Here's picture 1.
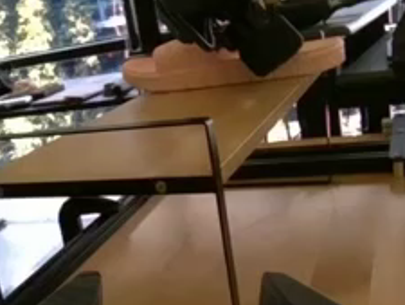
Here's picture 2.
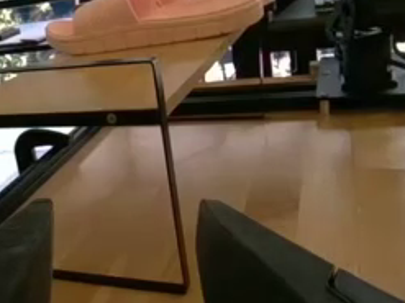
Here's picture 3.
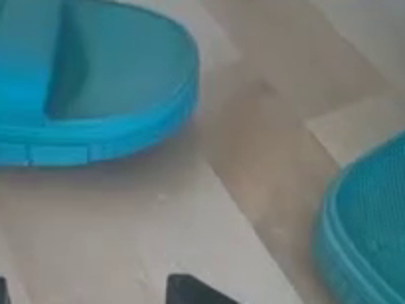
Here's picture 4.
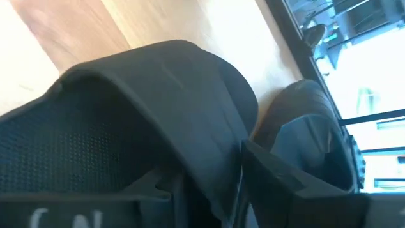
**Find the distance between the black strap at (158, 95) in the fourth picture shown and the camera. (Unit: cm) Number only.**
8.7

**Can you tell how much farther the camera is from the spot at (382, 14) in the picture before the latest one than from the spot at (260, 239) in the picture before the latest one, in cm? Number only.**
8.8

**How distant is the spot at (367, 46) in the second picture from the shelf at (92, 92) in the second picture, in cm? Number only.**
44.2

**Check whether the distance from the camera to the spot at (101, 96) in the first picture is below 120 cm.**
no

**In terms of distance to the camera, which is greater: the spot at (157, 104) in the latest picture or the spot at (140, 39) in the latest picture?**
spot at (140, 39) in the latest picture

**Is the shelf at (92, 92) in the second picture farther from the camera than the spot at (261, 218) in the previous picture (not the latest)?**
yes

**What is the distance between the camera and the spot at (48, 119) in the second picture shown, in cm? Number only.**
36.5

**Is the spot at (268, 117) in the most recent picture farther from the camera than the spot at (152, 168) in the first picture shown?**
no

